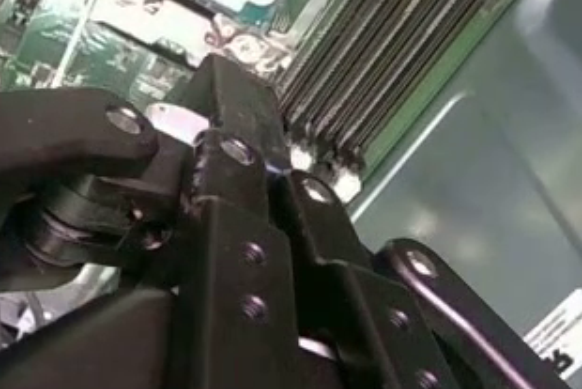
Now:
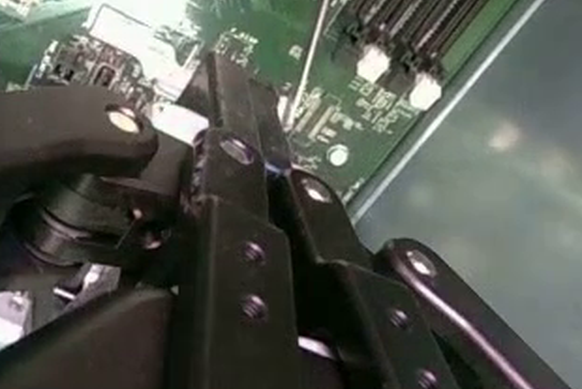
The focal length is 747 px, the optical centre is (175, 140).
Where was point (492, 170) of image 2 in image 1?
hidden
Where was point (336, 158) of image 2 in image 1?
hidden
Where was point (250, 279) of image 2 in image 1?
on the gripper
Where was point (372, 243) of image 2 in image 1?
hidden
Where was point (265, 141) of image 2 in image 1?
on the gripper
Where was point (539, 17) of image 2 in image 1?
[448, 121]
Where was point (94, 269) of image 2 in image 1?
out of view
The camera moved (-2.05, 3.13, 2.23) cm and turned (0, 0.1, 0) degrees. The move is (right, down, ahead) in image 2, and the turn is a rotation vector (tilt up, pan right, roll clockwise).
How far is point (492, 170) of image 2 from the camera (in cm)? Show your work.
In image 1: hidden, so can't triangulate
Estimated depth ≈ 21.8 cm
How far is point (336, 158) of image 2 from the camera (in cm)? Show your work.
In image 1: hidden, so can't triangulate
Estimated depth ≈ 27.1 cm
